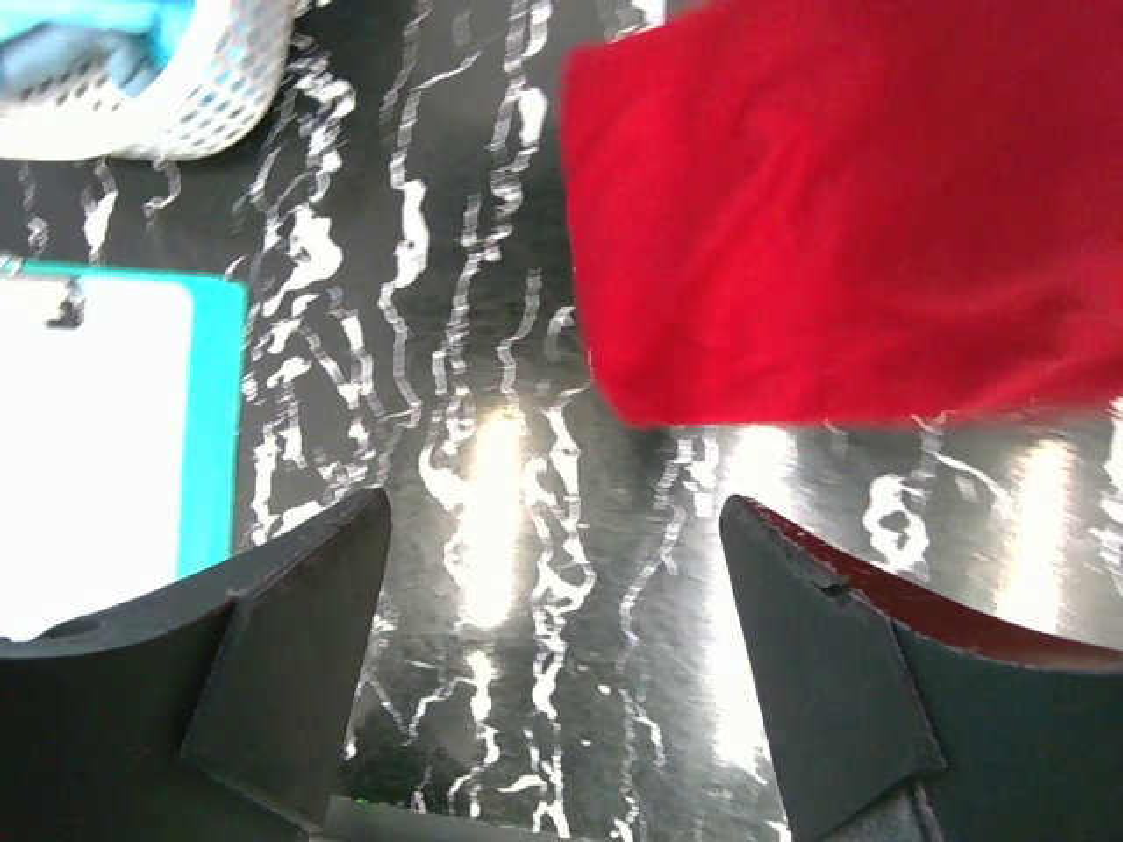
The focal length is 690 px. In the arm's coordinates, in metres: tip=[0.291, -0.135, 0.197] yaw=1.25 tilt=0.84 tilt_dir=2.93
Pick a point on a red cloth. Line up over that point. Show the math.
Red cloth: at (848, 209)
Spot straight below the gripper: (606, 456)
Offset right in the image ≈ 0.108 m
Offset up in the image ≈ 0.115 m
Image right, in the arm's axes = (cos(yaw), sin(yaw)) = (cos(1.25), sin(1.25)) = (0.315, 0.949)
Image up, in the arm's axes = (-sin(yaw), cos(yaw)) = (-0.949, 0.315)
Move = offset right * image right + offset up * image up = 0.108 * (0.315, 0.949) + 0.115 * (-0.949, 0.315) = (-0.075, 0.139) m
Goal = tip + move = (0.291, -0.135) + (-0.075, 0.139) = (0.216, 0.004) m
Distance to move = sqrt((-0.075)^2 + 0.139^2) = 0.158 m
Lined up to begin with (within 0.02 m)? 0.158 >= 0.02, so no
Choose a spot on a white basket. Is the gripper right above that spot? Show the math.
White basket: at (216, 88)
Spot straight below the gripper: (606, 456)
Offset right in the image ≈ -0.168 m
Offset up in the image ≈ 0.160 m
Image right, in the arm's axes = (cos(yaw), sin(yaw)) = (cos(1.25), sin(1.25)) = (0.315, 0.949)
Image up, in the arm's axes = (-sin(yaw), cos(yaw)) = (-0.949, 0.315)
Move = offset right * image right + offset up * image up = -0.168 * (0.315, 0.949) + 0.160 * (-0.949, 0.315) = (-0.205, -0.109) m
Goal = tip + move = (0.291, -0.135) + (-0.205, -0.109) = (0.086, -0.244) m
Distance to move = sqrt((-0.205)^2 + (-0.109)^2) = 0.232 m
Lined up (within 0.02 m)? 0.232 >= 0.02, so no
